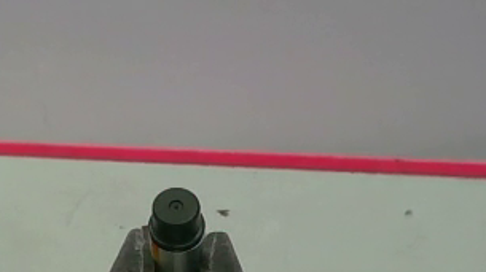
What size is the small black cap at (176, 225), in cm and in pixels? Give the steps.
Physical span ≈ 1.2 cm
Endpoints: (176, 188), (176, 250)
Span in the image = 250 − 188 = 62 px
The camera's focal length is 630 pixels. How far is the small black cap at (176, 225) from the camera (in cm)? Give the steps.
Depth = focal length × physical span / span in the image = 630 × 1.2 / 62 = 12.2 cm
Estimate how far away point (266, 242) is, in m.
0.241
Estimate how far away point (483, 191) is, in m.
0.230
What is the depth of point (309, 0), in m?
0.581
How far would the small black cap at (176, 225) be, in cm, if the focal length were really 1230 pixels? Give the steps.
Depth = focal length × physical span / span in the image = 1230 × 1.2 / 62 = 23.8 cm
